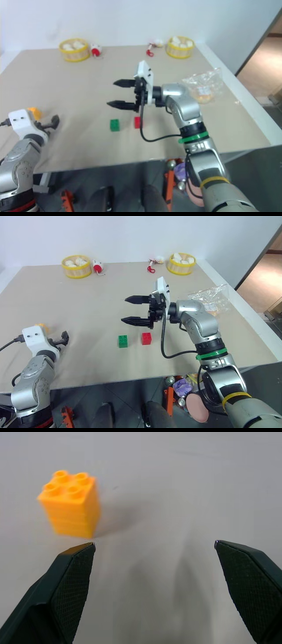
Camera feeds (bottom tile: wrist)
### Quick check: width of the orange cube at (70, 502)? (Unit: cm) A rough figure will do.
5 cm

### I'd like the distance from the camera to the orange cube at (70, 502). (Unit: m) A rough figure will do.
0.12 m

